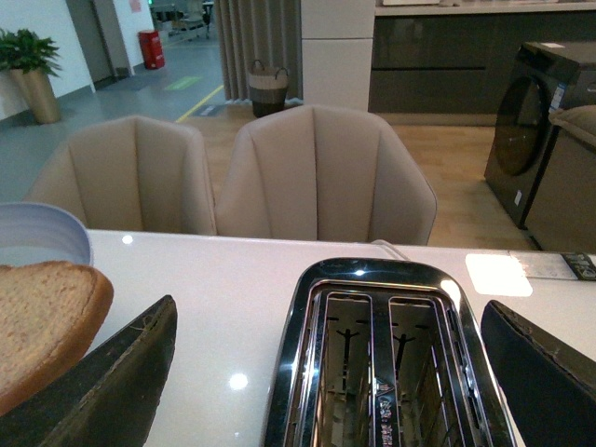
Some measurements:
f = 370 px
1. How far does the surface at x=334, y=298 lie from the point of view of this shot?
329 mm.
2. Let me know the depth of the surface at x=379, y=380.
253 mm.
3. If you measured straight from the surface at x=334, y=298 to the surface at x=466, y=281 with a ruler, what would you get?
380 mm.
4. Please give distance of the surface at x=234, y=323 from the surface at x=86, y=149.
614 mm.
